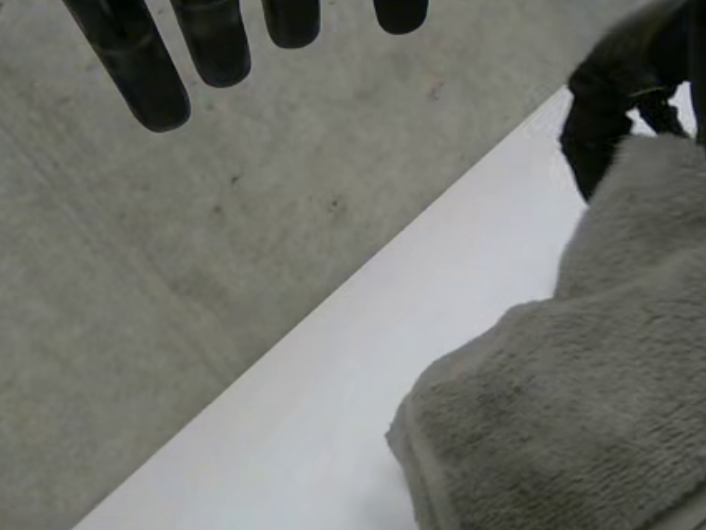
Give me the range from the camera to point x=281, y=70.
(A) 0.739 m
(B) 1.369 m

A

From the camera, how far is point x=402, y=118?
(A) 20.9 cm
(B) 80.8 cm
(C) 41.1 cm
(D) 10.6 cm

B

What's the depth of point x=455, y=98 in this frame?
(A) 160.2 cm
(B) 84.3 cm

B

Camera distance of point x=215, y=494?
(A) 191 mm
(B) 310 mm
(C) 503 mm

C

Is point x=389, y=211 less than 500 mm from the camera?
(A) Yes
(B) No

B

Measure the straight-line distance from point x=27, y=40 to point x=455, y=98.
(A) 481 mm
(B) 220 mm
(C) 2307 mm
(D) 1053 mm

A

